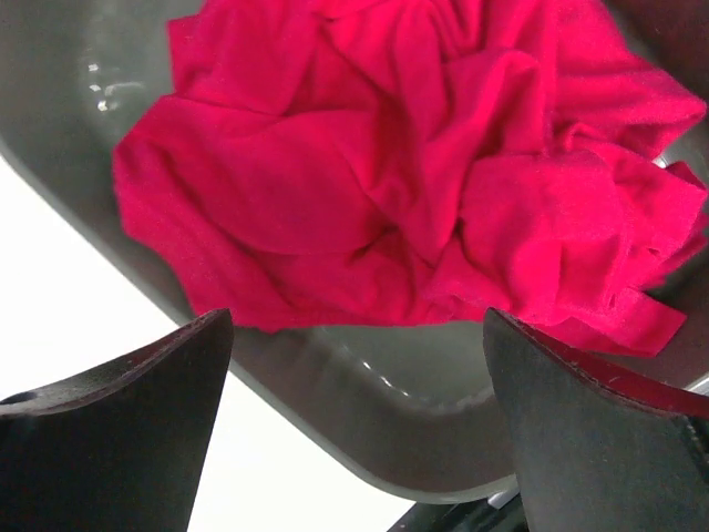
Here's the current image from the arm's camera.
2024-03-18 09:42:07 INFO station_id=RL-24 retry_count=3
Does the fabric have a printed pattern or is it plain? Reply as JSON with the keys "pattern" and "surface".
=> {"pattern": "plain", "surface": "wrinkled"}
How much further from the camera does the bin seen at <367, 388> appear to be than the surface at <365, 123>? A rough figure will do. Reply in plain English.
=> The bin seen at <367, 388> is farther from the camera than the surface at <365, 123> by 8 cm.
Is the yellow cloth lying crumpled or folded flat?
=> The cloth is crumpled, but it is red rather than yellow.
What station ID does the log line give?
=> RL-24
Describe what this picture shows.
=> A crumpled red cloth lies in a grey plastic container on a white surface, with two dark gripper fingers reaching in from the bottom of the view.
Determine whether the surface at <441, 233> is positioned at a distance of less than 11 cm from the camera. Yes or no?
=> No.
